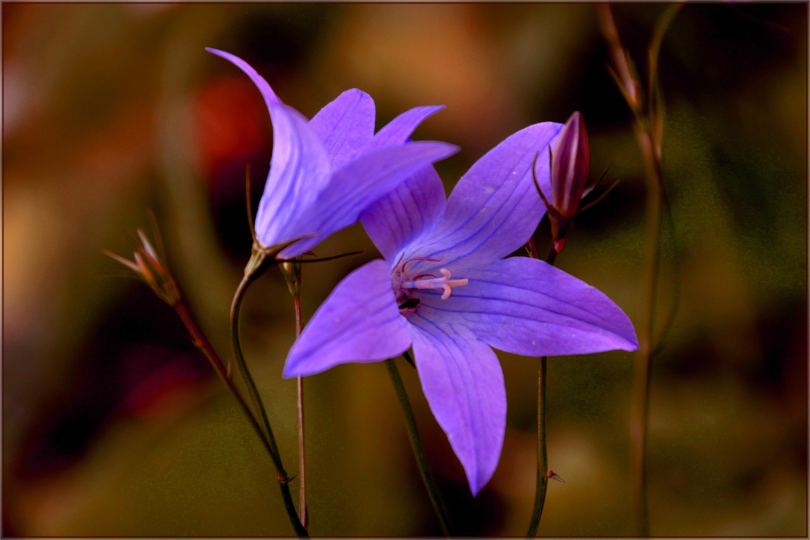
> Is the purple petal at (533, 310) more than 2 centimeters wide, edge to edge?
no
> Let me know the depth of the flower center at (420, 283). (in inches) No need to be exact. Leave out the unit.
3
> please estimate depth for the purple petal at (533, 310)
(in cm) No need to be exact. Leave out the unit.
7
